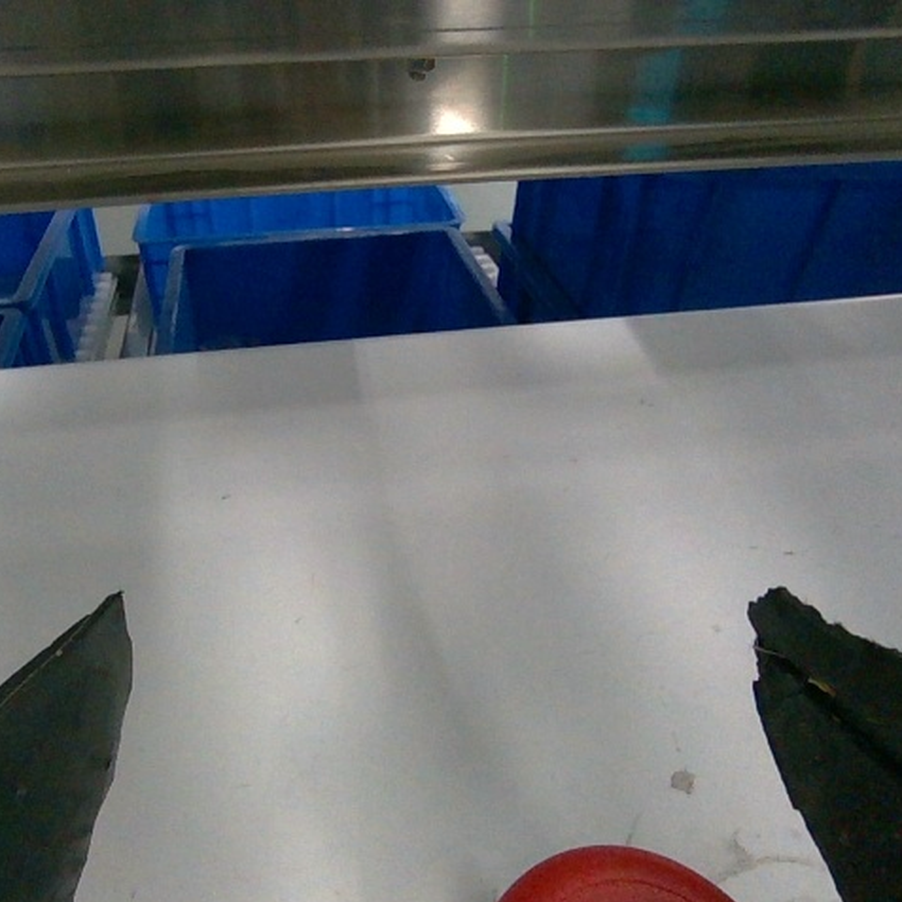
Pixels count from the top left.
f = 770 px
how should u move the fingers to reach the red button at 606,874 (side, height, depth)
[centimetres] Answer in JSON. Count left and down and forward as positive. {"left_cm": -4.0, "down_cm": 8.1, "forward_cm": 1.8}
